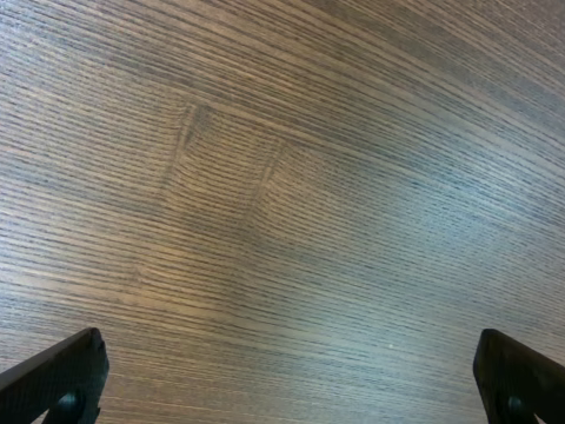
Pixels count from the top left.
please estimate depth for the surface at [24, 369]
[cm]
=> I'd say 7.2 cm.
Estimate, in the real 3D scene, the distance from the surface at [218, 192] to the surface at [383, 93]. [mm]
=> Roughly 79 mm.
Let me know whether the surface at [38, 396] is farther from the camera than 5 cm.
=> Yes.
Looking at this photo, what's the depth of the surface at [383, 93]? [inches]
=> Around 6.1 in.
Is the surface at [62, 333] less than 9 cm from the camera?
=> No.
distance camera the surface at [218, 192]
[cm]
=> Approximately 15.8 cm.
